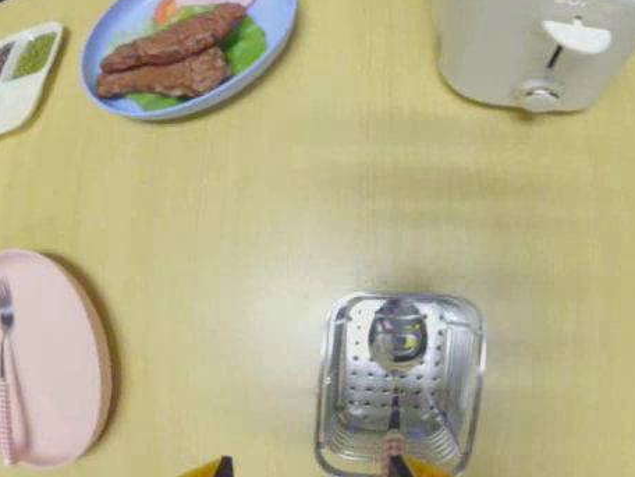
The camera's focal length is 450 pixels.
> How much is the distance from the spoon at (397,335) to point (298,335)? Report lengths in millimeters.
That's roughly 71 millimeters.
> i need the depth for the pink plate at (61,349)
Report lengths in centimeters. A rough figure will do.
Somewhere near 32 centimeters.
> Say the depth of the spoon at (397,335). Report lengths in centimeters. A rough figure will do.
Depth: 27 centimeters.
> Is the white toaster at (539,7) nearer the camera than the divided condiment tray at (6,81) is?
yes
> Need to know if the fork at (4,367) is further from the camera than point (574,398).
yes
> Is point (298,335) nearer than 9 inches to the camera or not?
no
